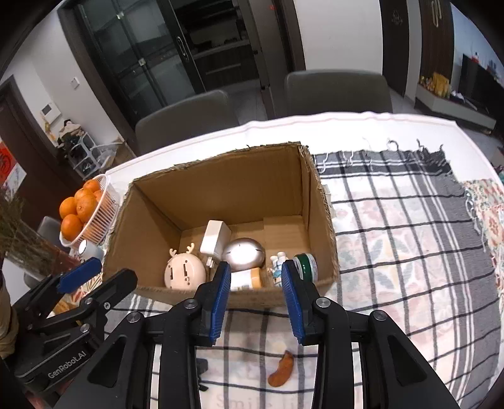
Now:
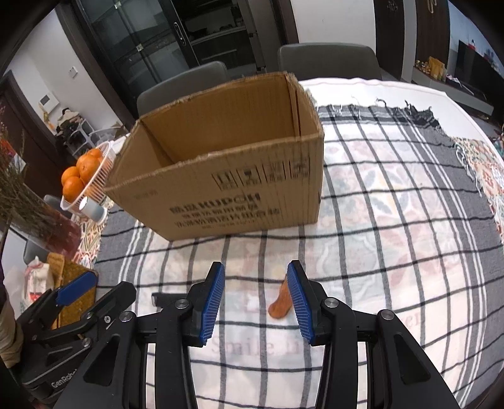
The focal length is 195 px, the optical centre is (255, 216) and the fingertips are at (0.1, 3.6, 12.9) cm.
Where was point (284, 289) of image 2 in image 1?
[283, 363]
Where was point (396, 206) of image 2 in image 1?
[399, 279]
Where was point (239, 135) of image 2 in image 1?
[244, 202]
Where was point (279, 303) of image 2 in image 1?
[278, 375]
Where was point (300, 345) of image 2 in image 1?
[295, 406]
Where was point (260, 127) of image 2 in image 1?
[266, 196]
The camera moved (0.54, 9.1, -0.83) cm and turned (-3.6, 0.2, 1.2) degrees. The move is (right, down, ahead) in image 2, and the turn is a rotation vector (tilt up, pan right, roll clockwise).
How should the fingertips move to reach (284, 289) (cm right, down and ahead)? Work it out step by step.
In image 1: (283, 363)
Lens distortion: too large to triangulate
Estimated depth ≈ 21.1 cm
Right of the camera ≈ 3.3 cm
Down from the camera ≈ 8.3 cm
From the fingertips = (right, down, depth) - fingertips = (3.3, 8.3, 21.1) - (0.1, 3.6, 12.9) = (3.2, 4.7, 8.2) cm
Between the fingers? no
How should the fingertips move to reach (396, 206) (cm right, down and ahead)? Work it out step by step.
In image 1: (399, 279)
Lens distortion: too large to triangulate
Estimated depth ≈ 23.4 cm
Right of the camera ≈ 21.1 cm
Down from the camera ≈ -1.6 cm
From the fingertips = (right, down, depth) - fingertips = (21.1, -1.6, 23.4) - (0.1, 3.6, 12.9) = (21.0, -5.2, 10.5) cm
Between the fingers? no
